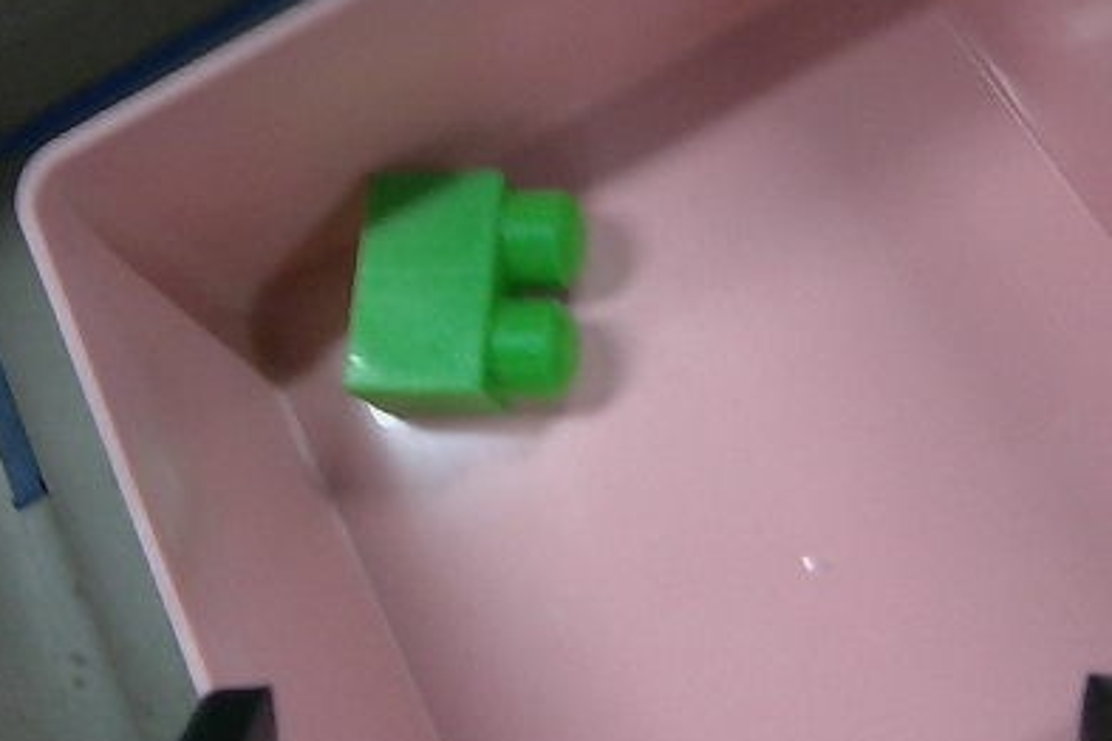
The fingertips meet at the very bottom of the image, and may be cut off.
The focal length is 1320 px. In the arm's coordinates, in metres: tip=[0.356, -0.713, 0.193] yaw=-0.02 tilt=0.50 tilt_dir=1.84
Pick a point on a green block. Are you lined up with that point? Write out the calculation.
Green block: at (459, 326)
Where the gripper would land: (744, 724)
Error right in the image ≈ -0.066 m
Error up in the image ≈ 0.100 m
Image right, in the arm's axes = (cos(yaw), sin(yaw)) = (cos(-0.02), sin(-0.02)) = (1.000, -0.020)
Image up, in the arm's axes = (-sin(yaw), cos(yaw)) = (0.020, 1.000)
Move = error right × image right + error up × image up = -0.066 × (1.000, -0.020) + 0.100 × (0.020, 1.000) = (-0.064, 0.101) m
Target = tip + move = (0.356, -0.713) + (-0.064, 0.101) = (0.292, -0.612) m
Distance to move = √((-0.064)² + 0.101²) = 0.120 m
Lined up (within 0.02 m)? 0.120 ≥ 0.02, so no
